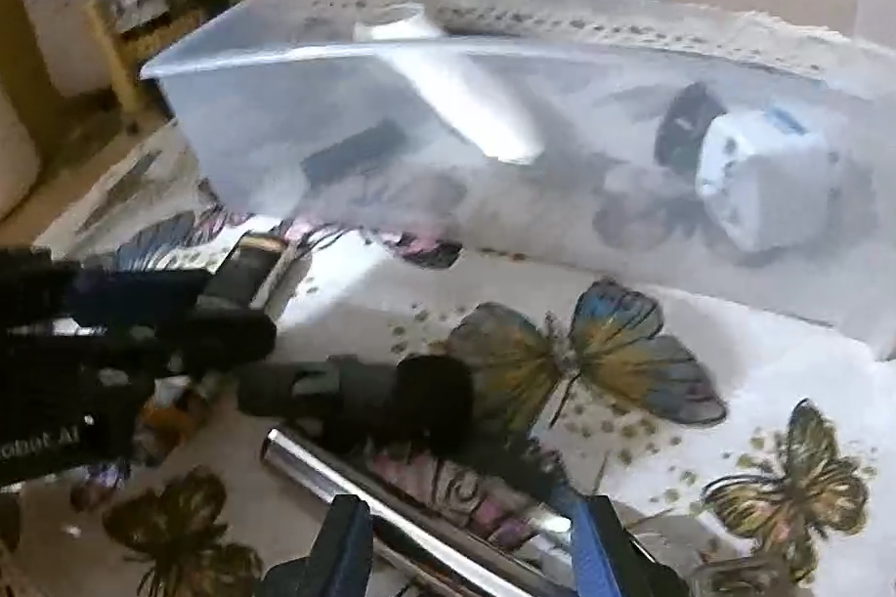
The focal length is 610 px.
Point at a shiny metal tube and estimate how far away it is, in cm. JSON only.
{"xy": [458, 565], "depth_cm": 11.9}
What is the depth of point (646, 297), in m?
0.169
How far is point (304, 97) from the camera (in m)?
0.163
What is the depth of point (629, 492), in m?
0.135
